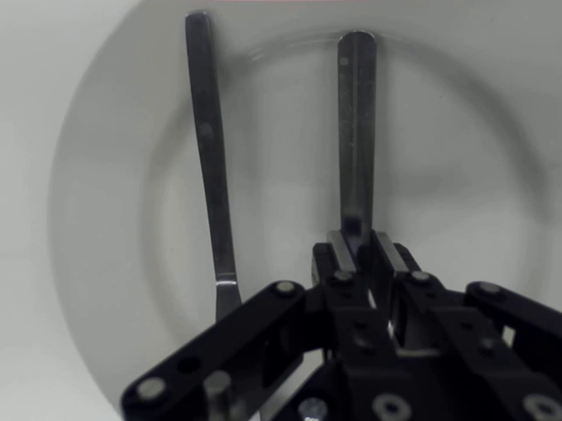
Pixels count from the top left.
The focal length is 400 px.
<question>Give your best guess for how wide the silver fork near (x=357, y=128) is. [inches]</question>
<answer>approximately 0.6 inches</answer>
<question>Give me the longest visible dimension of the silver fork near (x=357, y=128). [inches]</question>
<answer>approximately 3.5 inches</answer>
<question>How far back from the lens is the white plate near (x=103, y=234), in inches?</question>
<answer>approximately 7.4 inches</answer>
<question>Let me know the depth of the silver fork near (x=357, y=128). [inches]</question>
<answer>approximately 6.5 inches</answer>
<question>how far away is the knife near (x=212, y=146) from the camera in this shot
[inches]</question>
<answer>approximately 6.7 inches</answer>
